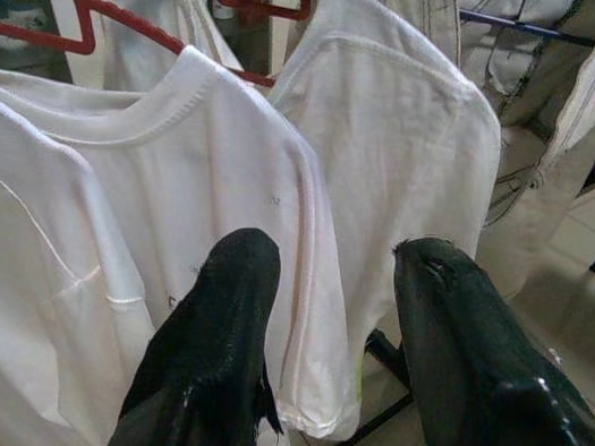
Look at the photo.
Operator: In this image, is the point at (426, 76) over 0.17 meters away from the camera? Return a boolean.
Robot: true
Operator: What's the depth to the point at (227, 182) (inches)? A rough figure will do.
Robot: Somewhere near 10 inches.
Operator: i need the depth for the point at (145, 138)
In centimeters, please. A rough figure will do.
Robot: Roughly 26 centimeters.
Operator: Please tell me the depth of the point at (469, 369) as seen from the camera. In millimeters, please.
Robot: About 64 millimeters.
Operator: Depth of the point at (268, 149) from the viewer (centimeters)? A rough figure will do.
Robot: 25 centimeters.
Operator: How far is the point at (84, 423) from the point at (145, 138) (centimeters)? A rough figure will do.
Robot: Looks like 22 centimeters.
